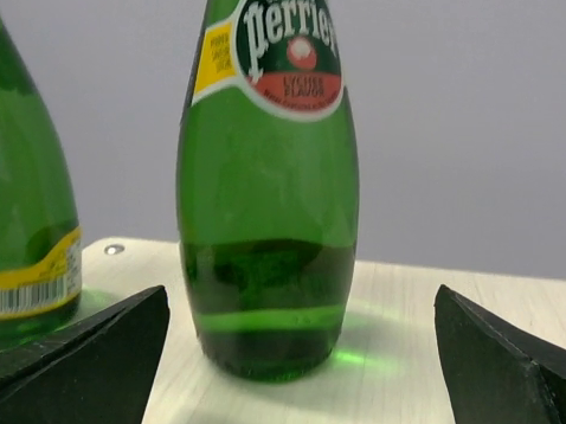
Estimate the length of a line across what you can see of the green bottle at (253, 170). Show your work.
Physical size ≈ 6.4 cm
Edge pixels: (178, 170), (358, 170)
Size in pixels = 358 - 178 = 180 px
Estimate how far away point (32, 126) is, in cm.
17.6
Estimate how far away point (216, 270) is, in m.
0.162
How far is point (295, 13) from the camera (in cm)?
13.9
